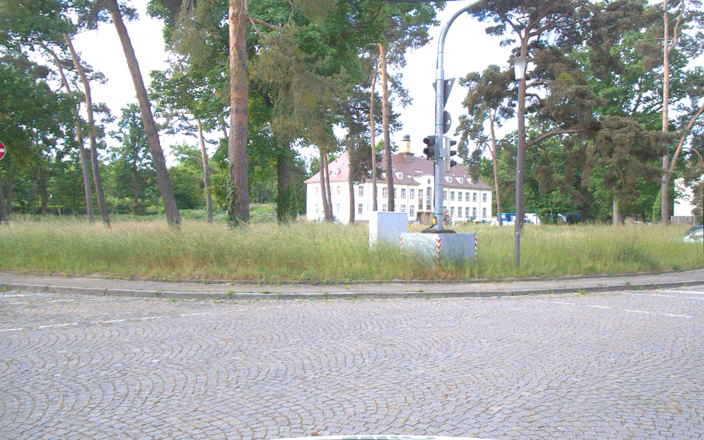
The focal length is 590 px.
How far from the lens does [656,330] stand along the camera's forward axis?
325 inches

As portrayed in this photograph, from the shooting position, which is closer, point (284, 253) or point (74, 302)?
point (74, 302)

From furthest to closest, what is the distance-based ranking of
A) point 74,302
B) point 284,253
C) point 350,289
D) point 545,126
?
1. point 545,126
2. point 284,253
3. point 350,289
4. point 74,302

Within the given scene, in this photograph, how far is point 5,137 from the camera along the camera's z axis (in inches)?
734

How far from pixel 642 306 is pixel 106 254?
12.0 meters

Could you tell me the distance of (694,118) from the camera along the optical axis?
6600 cm

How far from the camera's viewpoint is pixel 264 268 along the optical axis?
45.6ft

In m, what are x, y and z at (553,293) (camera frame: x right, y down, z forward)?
(4.39, 1.64, 13.28)

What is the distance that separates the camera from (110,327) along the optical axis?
8.40 m

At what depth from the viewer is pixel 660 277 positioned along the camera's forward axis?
1616cm

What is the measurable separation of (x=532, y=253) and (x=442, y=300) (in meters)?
5.51

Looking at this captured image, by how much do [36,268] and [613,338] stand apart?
1329cm

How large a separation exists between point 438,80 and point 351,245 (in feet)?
15.3

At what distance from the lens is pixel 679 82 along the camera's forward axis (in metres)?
69.5

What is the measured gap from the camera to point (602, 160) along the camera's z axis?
24628 millimetres

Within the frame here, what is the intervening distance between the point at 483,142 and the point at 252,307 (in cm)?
7181

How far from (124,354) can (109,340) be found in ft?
2.92

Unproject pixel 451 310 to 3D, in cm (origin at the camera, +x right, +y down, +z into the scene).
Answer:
(162, 154, 1021)

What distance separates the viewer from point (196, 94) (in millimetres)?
26357

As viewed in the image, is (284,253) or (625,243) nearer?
(284,253)

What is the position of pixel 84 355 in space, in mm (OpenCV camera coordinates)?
(-3060, 1488, 6623)

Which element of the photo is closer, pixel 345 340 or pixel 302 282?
pixel 345 340

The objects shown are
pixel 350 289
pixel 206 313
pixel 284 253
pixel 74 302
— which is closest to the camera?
pixel 206 313
